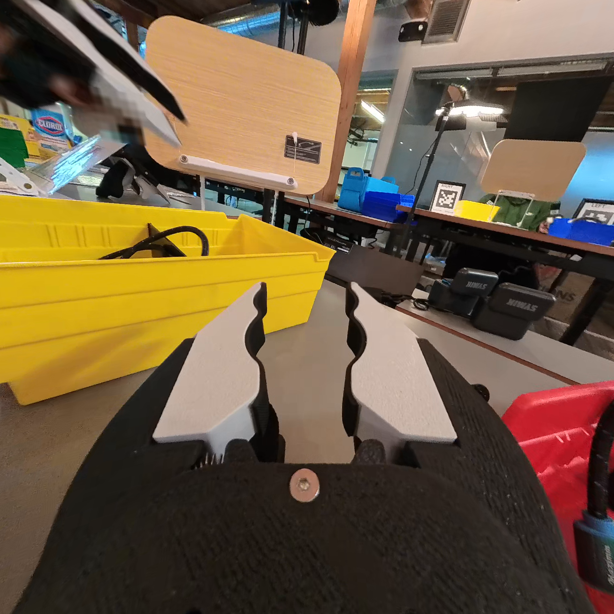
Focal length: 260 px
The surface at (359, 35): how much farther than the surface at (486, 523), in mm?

2265mm

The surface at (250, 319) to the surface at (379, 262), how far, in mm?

523mm

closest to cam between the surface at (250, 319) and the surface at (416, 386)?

The surface at (416, 386)

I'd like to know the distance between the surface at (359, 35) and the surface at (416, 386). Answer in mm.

3355mm

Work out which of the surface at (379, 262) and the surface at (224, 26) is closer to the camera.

The surface at (379, 262)

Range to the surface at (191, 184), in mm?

1559mm

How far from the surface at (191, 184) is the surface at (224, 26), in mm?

3984mm

